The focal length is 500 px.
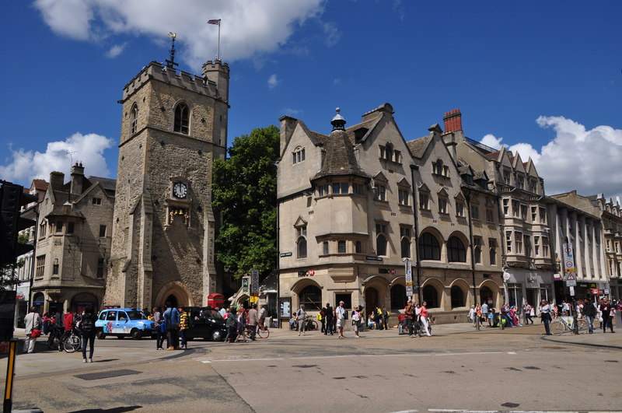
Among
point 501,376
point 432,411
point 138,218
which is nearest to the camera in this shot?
point 432,411

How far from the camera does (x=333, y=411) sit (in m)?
7.45

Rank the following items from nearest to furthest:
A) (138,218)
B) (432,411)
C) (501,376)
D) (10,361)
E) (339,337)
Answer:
(10,361), (432,411), (501,376), (339,337), (138,218)

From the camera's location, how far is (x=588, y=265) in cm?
5391

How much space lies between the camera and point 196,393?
8.99 m

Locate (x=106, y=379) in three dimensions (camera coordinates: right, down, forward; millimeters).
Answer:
(-4421, 3756, 10742)

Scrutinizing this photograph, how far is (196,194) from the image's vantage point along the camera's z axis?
137 ft

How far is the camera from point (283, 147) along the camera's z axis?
1421 inches

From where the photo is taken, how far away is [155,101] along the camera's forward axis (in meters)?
40.8

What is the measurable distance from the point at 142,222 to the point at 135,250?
2.22 m

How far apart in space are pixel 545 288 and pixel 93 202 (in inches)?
1617

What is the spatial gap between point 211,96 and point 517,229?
29.7 meters

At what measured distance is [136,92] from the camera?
140ft

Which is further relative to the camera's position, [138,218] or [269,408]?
[138,218]

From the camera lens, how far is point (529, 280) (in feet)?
144

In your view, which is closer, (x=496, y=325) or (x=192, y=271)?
(x=496, y=325)

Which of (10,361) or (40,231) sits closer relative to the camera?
(10,361)

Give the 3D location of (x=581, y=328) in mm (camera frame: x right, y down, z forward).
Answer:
(14344, 6462, 26250)

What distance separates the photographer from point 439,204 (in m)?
37.7

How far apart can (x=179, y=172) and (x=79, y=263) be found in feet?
35.7

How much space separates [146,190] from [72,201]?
8878 millimetres

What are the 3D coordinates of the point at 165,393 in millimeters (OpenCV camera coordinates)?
(-2641, 3395, 8984)

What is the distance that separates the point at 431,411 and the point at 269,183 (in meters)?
31.8
